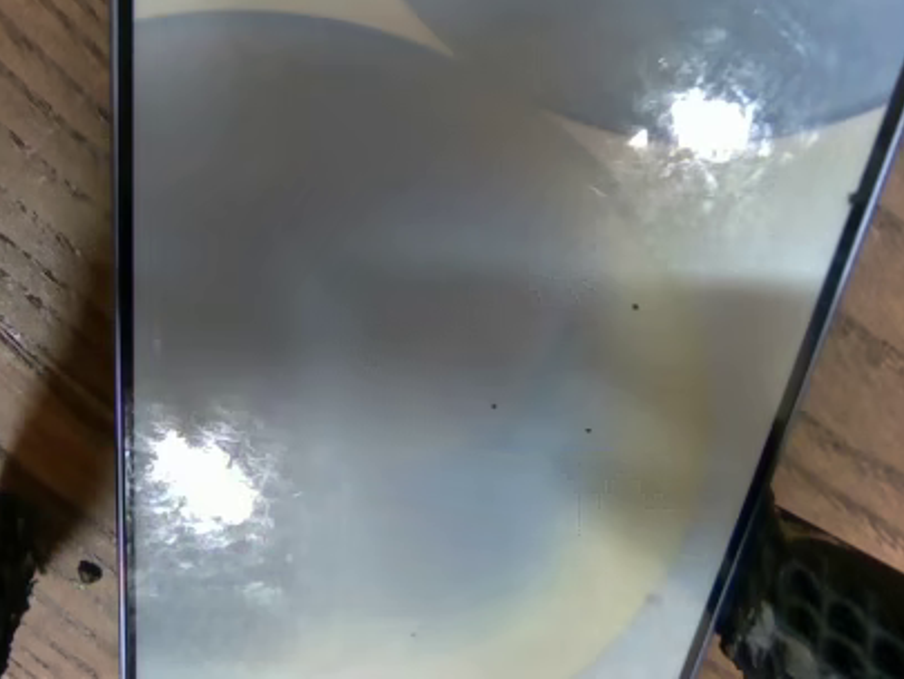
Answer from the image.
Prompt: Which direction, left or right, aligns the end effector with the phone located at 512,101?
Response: Looks like right.

